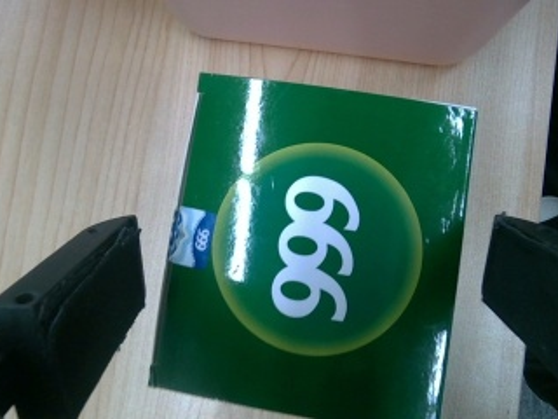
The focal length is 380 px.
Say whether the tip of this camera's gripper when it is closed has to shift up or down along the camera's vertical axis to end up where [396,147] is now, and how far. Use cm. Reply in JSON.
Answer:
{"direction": "up", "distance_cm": 2.4}

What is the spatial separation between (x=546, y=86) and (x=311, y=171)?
14.4 centimetres

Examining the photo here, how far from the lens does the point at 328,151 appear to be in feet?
0.328

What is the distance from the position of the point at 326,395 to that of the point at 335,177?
0.055 meters

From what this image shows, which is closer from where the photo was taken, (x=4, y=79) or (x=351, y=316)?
(x=351, y=316)

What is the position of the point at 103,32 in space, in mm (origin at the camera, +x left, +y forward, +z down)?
(88, 188, -89)

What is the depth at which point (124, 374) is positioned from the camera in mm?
175

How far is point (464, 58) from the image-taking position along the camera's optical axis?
6.55 inches

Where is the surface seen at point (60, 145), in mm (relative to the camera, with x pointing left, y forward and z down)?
(108, 185, -32)

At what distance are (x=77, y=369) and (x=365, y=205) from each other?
73 millimetres

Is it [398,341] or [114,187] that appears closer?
[398,341]

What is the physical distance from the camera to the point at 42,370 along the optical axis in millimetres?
60

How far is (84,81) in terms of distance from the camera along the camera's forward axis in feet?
0.614

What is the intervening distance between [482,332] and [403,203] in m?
0.107

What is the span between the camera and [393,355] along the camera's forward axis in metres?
0.095

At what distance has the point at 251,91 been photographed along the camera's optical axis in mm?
102

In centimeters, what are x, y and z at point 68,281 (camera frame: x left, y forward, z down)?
(3.7, 6.5, 1.3)

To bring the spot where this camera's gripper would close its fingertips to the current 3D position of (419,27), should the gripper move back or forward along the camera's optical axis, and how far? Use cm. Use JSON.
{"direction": "forward", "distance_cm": 3.4}

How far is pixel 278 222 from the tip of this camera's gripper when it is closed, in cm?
1.7

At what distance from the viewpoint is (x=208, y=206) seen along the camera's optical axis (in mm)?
101

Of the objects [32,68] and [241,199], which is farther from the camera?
[32,68]

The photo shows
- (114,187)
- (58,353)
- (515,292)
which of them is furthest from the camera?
(114,187)

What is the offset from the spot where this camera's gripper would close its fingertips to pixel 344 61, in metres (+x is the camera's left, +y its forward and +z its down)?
(-0.023, 0.066, -0.078)

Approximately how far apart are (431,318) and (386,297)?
0.012 meters

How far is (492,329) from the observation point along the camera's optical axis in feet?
0.551

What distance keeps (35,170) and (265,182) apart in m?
0.145

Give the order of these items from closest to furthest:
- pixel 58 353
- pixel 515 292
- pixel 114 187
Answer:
pixel 58 353 → pixel 515 292 → pixel 114 187
